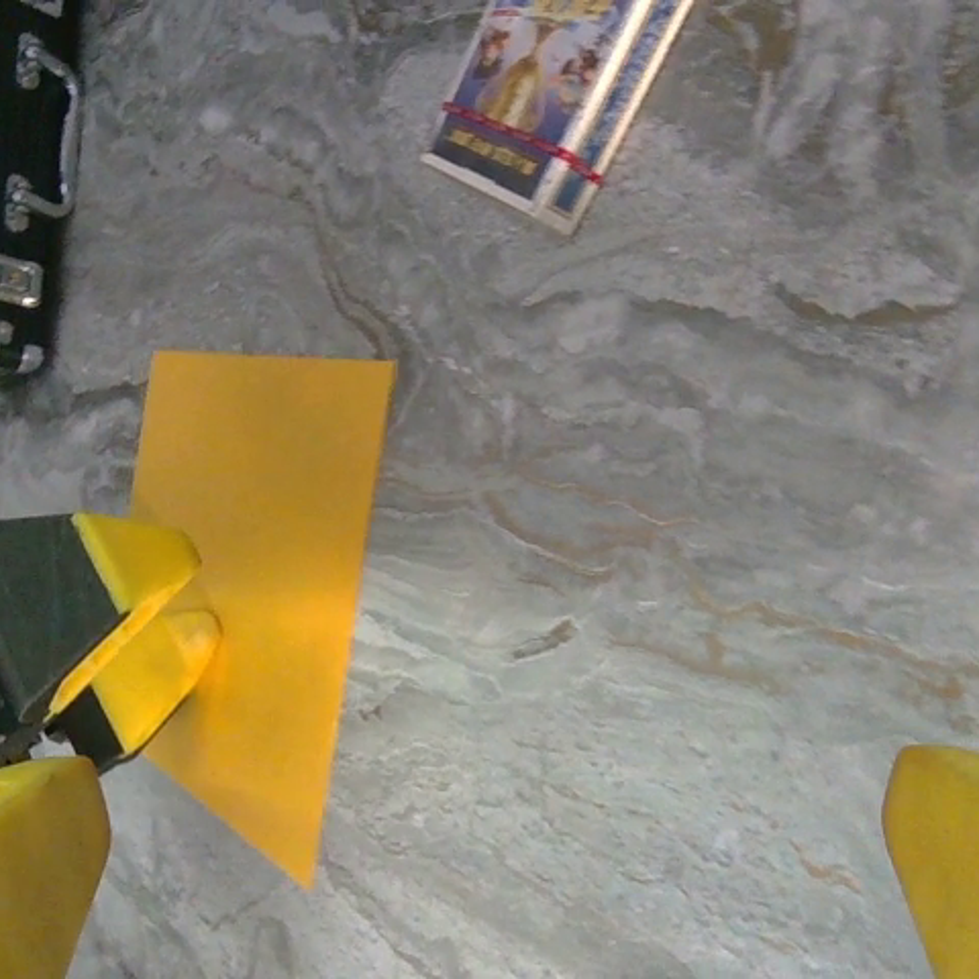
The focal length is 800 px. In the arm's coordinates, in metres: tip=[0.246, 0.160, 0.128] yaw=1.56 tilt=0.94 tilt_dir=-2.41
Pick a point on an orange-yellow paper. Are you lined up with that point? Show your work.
Orange-yellow paper: at (262, 447)
Where the gripper would land if it went straight down: (842, 717)
Gap right in the image ~ -0.227 m
Gap up in the image ~ 0.102 m
Image right, in the arm's axes = (cos(yaw), sin(yaw)) = (cos(1.56), sin(1.56)) = (0.011, 1.000)
Image up, in the arm's axes = (-sin(yaw), cos(yaw)) = (-1.000, 0.011)
Move = gap right * image right + gap up * image up = -0.227 * (0.011, 1.000) + 0.102 * (-1.000, 0.011) = (-0.104, -0.226) m
Target = tip + move = (0.246, 0.160) + (-0.104, -0.226) = (0.142, -0.066) m
Length of the move = sqrt((-0.104)**2 + (-0.226)**2) = 0.249 m
Lined up (within 0.02 m)? 0.249 >= 0.02, so no
